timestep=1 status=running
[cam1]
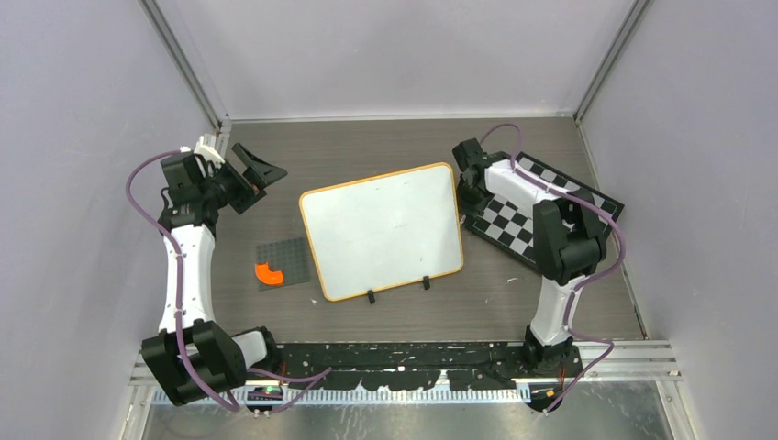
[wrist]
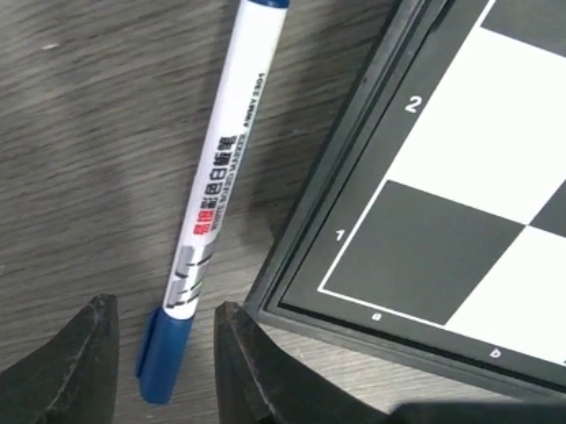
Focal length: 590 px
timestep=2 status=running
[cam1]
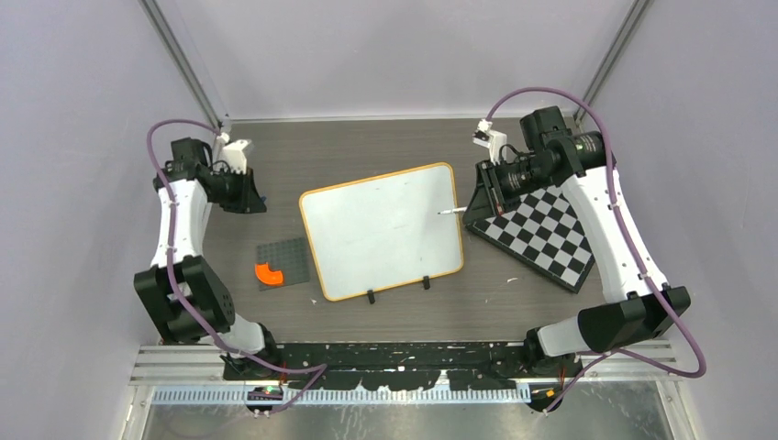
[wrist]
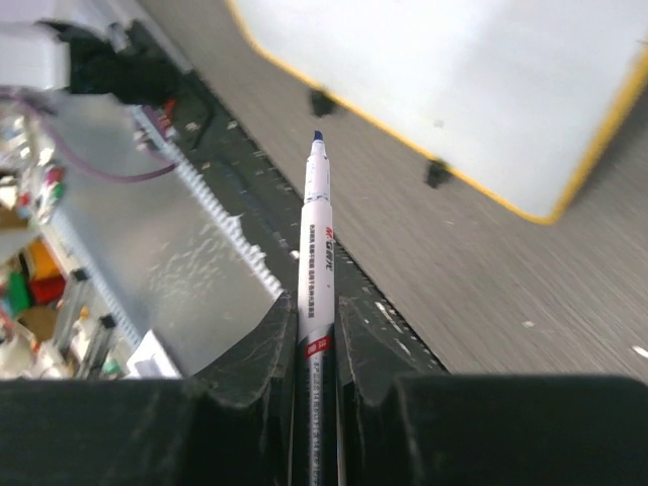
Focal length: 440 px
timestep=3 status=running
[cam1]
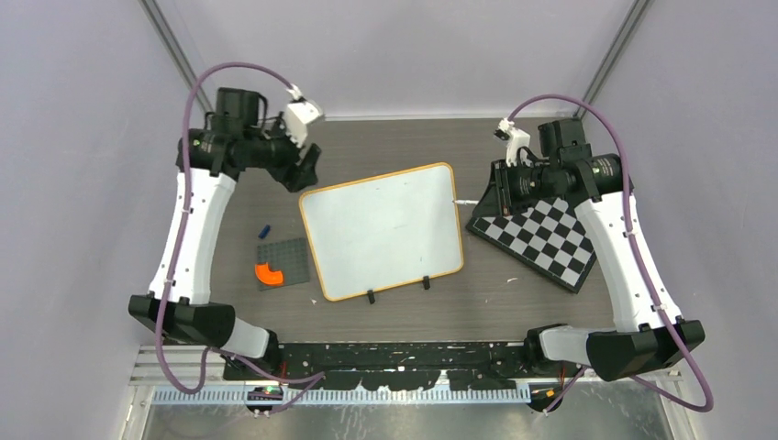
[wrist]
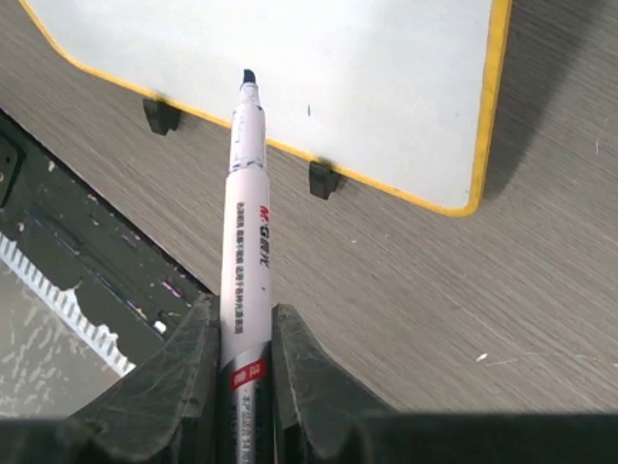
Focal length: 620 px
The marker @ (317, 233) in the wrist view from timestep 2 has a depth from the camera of 13.2 centimetres.
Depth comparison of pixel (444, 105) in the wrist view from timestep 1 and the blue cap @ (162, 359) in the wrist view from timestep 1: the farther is the blue cap @ (162, 359) in the wrist view from timestep 1.
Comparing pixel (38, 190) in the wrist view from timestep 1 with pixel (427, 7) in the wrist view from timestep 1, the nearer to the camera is pixel (427, 7) in the wrist view from timestep 1.
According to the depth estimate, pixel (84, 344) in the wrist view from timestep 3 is 56.1 centimetres from the camera.
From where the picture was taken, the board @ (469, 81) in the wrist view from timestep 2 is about 25.5 centimetres away.
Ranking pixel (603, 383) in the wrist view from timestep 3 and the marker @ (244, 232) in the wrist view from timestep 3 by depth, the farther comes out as pixel (603, 383) in the wrist view from timestep 3.
